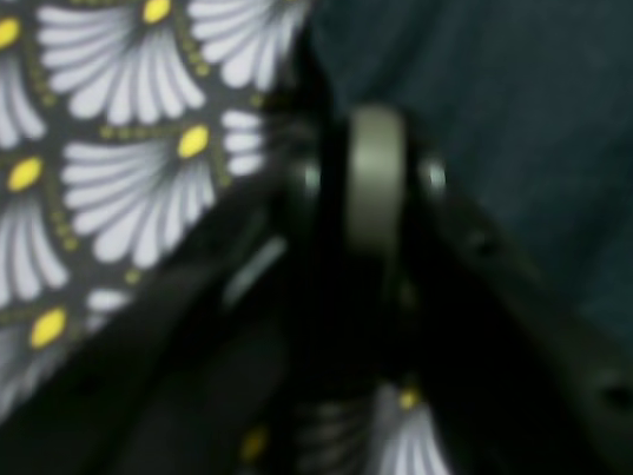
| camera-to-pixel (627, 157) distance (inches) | 5 |
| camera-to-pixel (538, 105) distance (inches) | 5 |
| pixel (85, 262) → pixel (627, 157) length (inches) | 4 |
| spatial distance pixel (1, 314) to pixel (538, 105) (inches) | 4 |
